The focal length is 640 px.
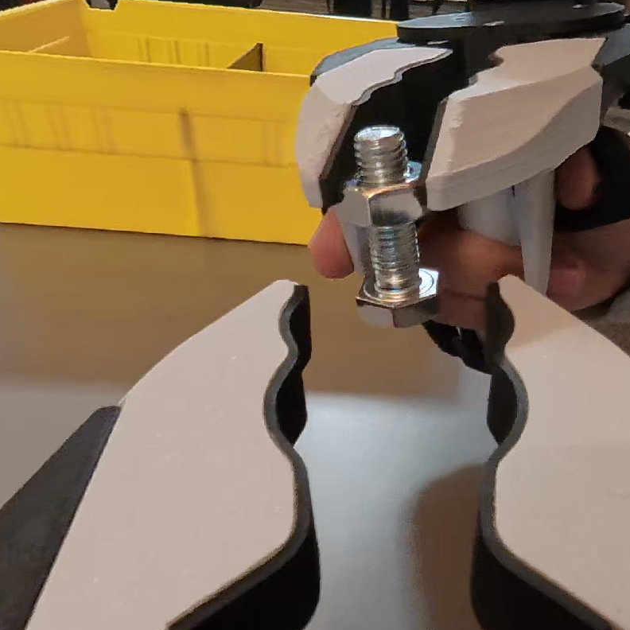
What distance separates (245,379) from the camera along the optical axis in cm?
10.0

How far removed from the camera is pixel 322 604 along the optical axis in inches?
7.80

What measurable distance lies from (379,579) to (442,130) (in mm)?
148

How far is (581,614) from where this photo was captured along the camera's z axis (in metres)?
0.061

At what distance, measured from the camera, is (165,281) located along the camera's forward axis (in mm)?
368

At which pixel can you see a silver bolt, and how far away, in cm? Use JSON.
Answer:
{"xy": [390, 257], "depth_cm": 12.6}

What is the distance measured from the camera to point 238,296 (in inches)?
14.02

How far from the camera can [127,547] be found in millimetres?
75

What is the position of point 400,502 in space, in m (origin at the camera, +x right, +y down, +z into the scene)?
(0.033, 0.069, 0.231)

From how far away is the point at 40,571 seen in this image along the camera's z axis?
0.074m

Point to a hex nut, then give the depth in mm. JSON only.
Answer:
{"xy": [381, 204], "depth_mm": 118}

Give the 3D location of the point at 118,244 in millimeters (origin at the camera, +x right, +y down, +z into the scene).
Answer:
(-113, -41, 407)

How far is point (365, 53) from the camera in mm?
196

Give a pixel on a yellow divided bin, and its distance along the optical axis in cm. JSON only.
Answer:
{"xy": [106, 134], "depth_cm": 37.4}
